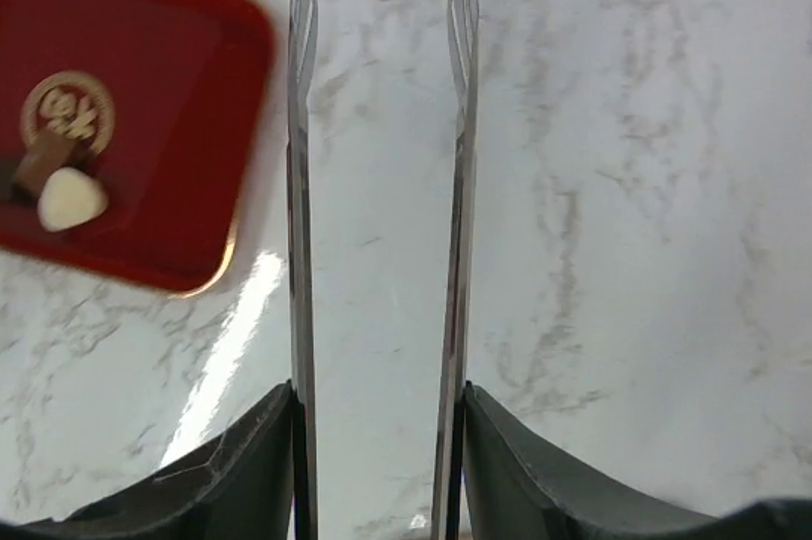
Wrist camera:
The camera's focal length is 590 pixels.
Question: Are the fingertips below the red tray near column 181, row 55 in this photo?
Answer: Yes.

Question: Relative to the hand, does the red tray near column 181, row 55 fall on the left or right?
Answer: Going by the photo, left.

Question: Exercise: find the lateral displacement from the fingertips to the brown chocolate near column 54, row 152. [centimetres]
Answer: Roughly 18 cm left for the brown chocolate near column 54, row 152.

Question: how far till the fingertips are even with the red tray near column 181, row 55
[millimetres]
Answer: 249 mm ahead.

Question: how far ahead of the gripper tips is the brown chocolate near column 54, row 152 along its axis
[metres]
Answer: 0.20 m along the approach axis.

